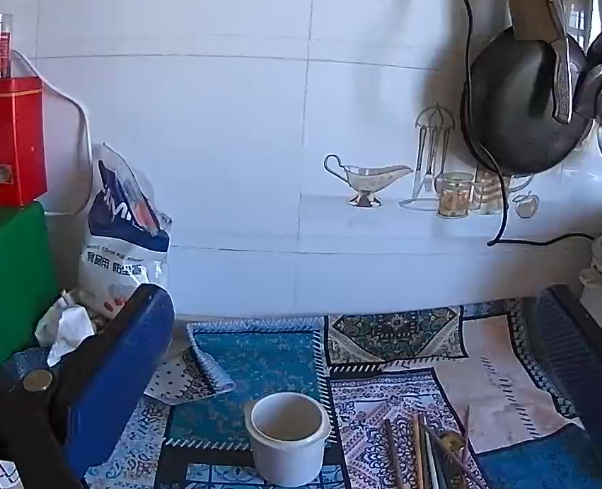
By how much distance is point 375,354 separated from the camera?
72.4cm

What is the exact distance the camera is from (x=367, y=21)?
0.546 m

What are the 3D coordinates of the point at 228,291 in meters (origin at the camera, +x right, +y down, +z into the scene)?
(-0.120, 0.079, 0.716)

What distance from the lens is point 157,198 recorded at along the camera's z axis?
0.649 m

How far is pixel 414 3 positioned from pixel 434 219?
33.8 centimetres

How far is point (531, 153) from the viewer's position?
0.564 m

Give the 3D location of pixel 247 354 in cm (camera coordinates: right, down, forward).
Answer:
(-9.1, 18.6, 71.7)

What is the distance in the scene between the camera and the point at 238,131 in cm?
61.0

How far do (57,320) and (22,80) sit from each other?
34.9 centimetres

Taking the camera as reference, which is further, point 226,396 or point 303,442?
point 226,396

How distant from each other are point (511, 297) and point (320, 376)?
14.96 inches

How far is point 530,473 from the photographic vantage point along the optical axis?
0.460 metres

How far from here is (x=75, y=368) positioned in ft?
0.285

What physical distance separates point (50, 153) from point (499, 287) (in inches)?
31.80

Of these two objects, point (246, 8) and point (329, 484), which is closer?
point (329, 484)

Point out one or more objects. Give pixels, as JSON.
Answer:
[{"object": "white cup", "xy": [288, 439]}]

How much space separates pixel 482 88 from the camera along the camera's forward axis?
0.526m

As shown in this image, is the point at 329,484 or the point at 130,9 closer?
the point at 329,484
